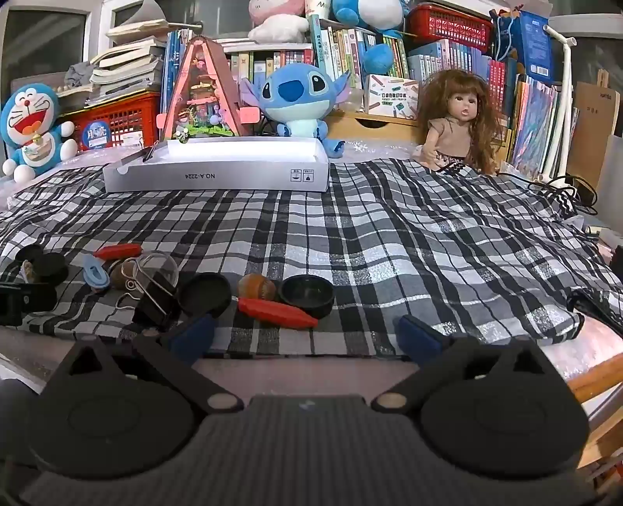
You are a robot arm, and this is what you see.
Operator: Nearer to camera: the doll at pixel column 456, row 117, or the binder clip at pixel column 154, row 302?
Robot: the binder clip
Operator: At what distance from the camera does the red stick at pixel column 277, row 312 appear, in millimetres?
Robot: 151mm
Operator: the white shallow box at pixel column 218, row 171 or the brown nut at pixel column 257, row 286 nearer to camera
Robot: the brown nut
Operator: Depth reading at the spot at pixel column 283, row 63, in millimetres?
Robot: 562mm
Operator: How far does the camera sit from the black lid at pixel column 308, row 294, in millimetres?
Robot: 176mm
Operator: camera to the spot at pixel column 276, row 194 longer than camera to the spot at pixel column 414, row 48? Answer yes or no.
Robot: no
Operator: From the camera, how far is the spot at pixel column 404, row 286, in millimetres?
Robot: 181mm
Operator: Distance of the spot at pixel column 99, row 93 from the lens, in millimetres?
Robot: 500mm
